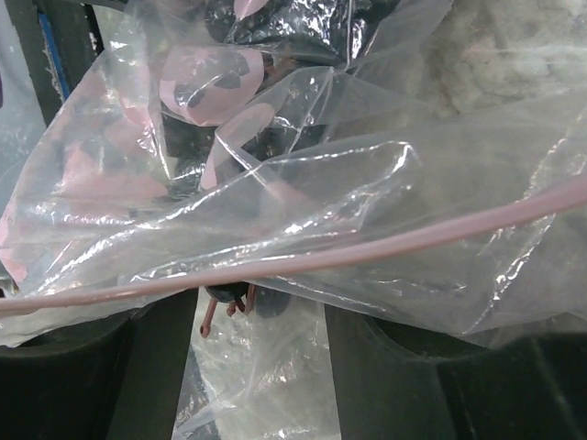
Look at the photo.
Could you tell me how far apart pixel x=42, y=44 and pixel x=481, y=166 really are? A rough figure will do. 32 centimetres
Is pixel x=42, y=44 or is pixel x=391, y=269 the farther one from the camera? pixel x=42, y=44
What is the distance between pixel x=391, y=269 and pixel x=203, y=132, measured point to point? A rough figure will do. 8 centimetres
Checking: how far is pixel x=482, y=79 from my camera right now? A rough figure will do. 11 centimetres
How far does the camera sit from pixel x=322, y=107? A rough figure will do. 13 centimetres
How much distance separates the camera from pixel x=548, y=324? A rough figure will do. 11 centimetres
